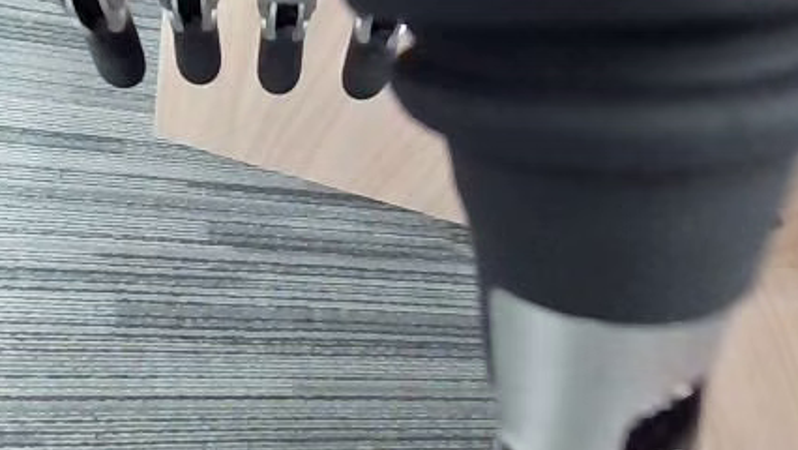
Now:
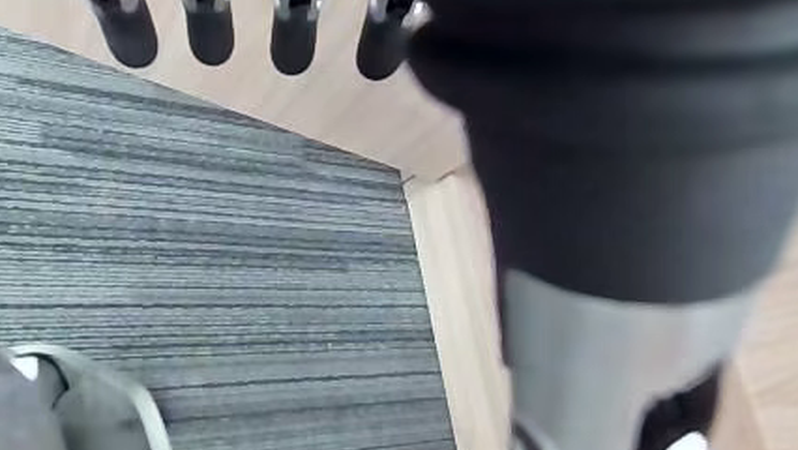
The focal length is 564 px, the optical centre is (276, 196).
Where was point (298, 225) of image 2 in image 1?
[451, 312]
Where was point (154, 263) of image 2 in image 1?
[312, 353]
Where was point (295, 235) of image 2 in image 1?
[448, 322]
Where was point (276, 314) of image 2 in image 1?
[434, 407]
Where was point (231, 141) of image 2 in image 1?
[378, 227]
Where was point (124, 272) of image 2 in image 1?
[285, 363]
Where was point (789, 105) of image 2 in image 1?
on the gripper
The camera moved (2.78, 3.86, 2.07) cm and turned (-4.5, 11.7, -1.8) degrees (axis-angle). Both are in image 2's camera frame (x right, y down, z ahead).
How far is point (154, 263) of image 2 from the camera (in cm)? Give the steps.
In image 1: (312, 353)
Lens distortion: small
With the camera's turn undone = (312, 353) rotated by (4.5, -11.7, 1.8) degrees = (192, 306)
Disparity in y = 306 - 263 = 43 px
Pixels from centre = 306 - 196 = 110 px
Depth = (focal length × move down - pixels from centre × move ahead) / disparity = (564 × 3.86 - 110 × 2.07) / 43 = (2177.04 - 227.7) / 43 = 1949.34 / 43 = 45.3 cm
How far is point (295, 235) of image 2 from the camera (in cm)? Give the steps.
In image 1: (448, 322)
Lens distortion: small
With the camera's turn undone = (448, 322) rotated by (4.5, -11.7, 1.8) degrees = (323, 275)
Disparity in y = 275 - 235 = 40 px
Pixels from centre = 275 - 196 = 79 px
Depth = (focal length × move down - pixels from centre × move ahead) / disparity = (564 × 3.86 - 79 × 2.07) / 40 = (2177.04 - 163.53) / 40 = 2013.51 / 40 = 50.3 cm
